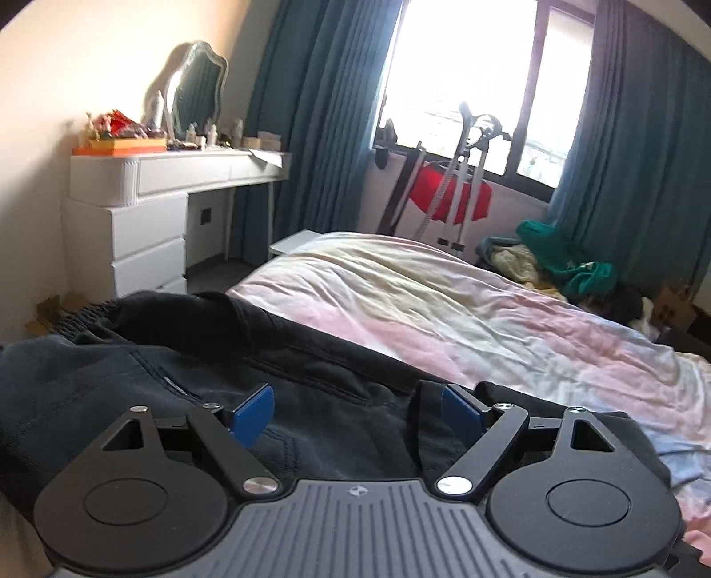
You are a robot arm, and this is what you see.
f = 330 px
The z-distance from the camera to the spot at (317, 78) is 1.744 m.
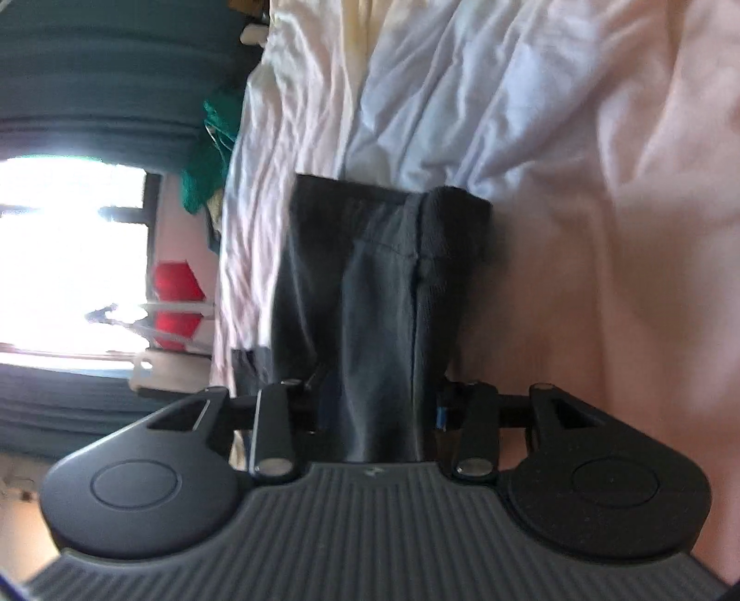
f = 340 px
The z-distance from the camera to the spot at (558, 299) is 0.122 m.
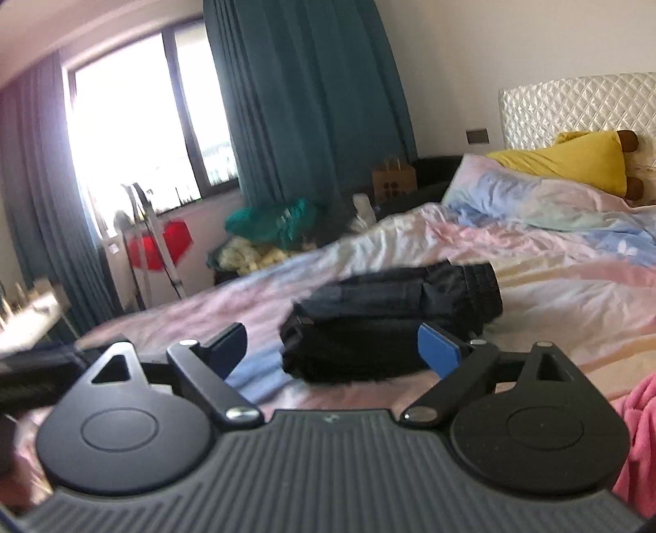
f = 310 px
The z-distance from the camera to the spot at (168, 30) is 1.582 m.
